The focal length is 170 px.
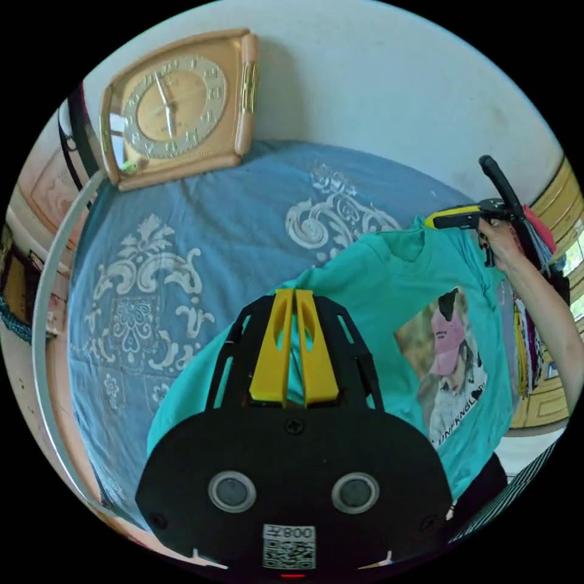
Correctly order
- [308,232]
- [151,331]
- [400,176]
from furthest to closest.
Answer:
[400,176] → [308,232] → [151,331]

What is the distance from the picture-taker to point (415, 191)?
42.0 centimetres

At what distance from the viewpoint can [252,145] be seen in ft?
1.242

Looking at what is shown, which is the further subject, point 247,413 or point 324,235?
point 324,235

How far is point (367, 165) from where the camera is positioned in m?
0.416

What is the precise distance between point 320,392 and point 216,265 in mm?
252

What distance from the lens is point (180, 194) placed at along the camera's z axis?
293 mm

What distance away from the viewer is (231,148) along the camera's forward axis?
303mm

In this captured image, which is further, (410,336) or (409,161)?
(409,161)

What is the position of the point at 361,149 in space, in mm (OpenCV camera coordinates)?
(235, -531, 450)

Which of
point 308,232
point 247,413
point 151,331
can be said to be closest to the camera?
point 247,413

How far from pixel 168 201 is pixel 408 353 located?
57.2cm

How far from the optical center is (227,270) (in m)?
0.255

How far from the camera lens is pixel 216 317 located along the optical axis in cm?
23.1

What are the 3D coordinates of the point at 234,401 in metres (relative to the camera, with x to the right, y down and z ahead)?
(-0.024, 0.041, 0.058)

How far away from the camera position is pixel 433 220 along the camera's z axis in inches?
12.77

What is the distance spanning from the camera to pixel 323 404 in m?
0.061

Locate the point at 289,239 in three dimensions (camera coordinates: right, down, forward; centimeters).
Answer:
(-1.1, -10.0, 28.7)

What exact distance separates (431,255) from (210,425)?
17.87 inches

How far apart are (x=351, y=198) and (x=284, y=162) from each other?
0.650 ft

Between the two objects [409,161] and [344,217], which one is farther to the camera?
[409,161]

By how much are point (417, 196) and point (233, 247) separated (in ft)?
1.863

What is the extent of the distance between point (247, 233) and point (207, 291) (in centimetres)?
11.9
